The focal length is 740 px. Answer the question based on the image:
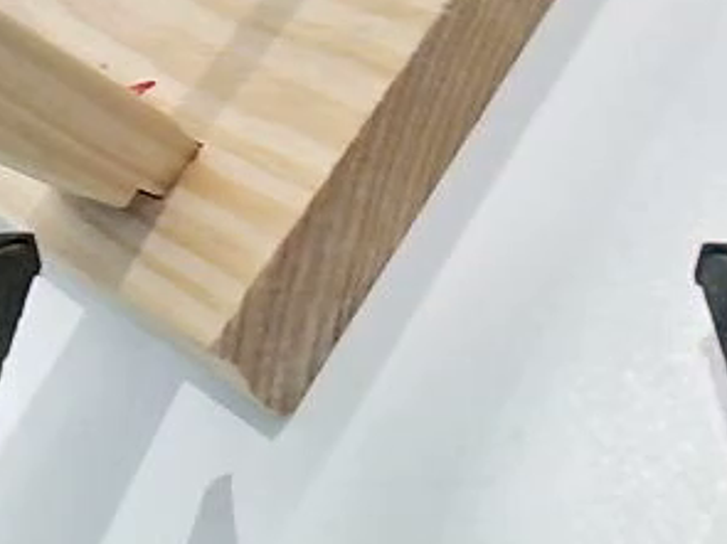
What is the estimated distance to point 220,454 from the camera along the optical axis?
137 mm

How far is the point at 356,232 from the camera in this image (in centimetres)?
12.9

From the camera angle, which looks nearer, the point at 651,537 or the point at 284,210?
the point at 651,537

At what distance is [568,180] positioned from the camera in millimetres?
129

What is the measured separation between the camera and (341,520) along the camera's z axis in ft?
0.389

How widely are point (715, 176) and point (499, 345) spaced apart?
43 mm

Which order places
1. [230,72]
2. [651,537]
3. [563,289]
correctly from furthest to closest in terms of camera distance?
[230,72] → [563,289] → [651,537]

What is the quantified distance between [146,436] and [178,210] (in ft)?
0.153

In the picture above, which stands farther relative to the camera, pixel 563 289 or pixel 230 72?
pixel 230 72

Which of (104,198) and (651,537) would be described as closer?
(651,537)

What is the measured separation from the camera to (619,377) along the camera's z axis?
4.26 inches

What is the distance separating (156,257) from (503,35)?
78 mm

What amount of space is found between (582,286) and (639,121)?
0.033 metres

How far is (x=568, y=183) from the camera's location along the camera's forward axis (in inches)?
5.07

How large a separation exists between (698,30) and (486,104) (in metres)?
0.039

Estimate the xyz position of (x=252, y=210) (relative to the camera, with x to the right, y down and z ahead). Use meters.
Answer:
(-0.019, -0.010, 0.124)

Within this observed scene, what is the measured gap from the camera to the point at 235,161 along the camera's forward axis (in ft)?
0.434

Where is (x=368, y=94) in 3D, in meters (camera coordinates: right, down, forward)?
(0.001, -0.030, 0.125)

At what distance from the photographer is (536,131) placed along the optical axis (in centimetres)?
13.8

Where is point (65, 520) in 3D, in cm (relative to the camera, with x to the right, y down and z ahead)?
(-5.8, 4.8, 14.7)

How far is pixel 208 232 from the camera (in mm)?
126

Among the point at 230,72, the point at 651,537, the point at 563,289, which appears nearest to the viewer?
the point at 651,537

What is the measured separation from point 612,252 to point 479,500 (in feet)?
0.144
